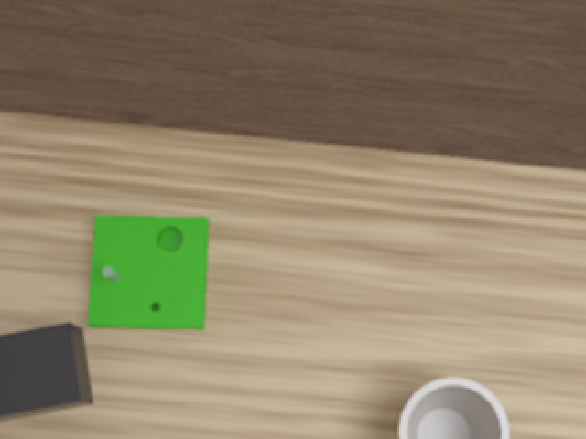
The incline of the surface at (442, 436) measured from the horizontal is 0 deg.
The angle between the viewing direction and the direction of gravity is 14 deg.
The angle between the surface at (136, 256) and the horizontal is 0 deg.
